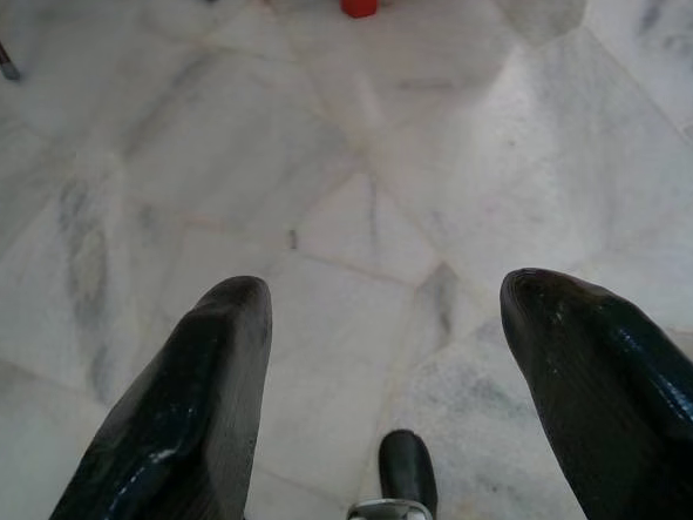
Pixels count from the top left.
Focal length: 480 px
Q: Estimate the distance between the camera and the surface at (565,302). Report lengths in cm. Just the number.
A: 7.7
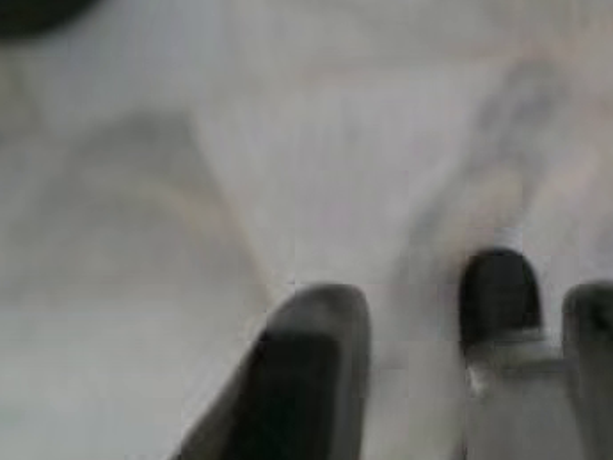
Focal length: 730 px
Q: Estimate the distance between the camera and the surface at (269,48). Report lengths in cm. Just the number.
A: 68.9
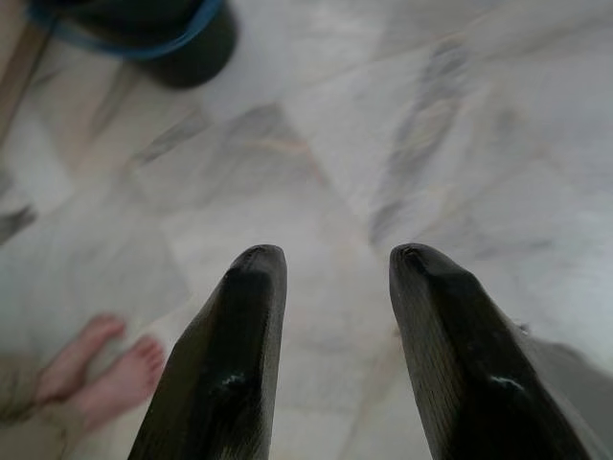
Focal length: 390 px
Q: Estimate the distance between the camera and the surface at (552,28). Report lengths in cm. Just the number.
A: 73.5
